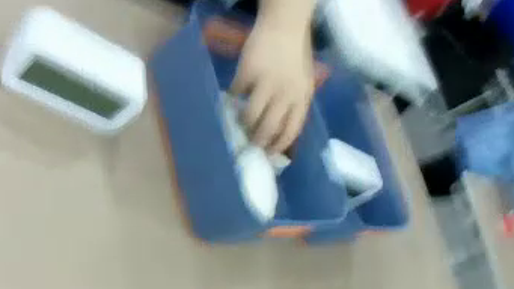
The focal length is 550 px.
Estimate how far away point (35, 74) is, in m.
0.473
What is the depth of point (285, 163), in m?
0.715
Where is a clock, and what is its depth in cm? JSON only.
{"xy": [74, 71], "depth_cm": 47.6}
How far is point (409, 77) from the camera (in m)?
1.547
